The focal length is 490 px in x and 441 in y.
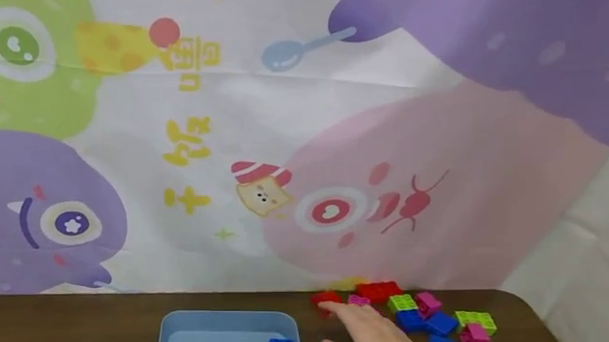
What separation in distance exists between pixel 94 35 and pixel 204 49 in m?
0.11

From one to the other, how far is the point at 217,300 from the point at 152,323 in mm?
118

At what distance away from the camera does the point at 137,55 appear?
477mm

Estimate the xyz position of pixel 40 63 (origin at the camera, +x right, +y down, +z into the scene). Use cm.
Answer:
(-26.9, -12.6, 48.0)

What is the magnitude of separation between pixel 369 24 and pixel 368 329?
0.37m

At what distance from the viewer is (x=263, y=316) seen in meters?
0.66

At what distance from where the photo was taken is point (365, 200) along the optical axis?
2.081ft

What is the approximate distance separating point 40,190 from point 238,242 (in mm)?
269

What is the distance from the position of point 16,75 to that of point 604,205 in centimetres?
70.6

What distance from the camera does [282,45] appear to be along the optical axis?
20.13 inches

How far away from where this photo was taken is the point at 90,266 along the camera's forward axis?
0.66m

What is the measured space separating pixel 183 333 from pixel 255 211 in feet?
0.72

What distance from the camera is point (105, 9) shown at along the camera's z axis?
1.469 feet

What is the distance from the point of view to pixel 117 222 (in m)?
0.61

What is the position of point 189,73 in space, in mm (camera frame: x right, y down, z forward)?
(-118, -112, 508)

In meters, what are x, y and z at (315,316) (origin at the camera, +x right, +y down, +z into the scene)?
(0.019, 0.254, 0.763)

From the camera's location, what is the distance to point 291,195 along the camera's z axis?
23.90 inches

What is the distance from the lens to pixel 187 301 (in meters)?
0.72
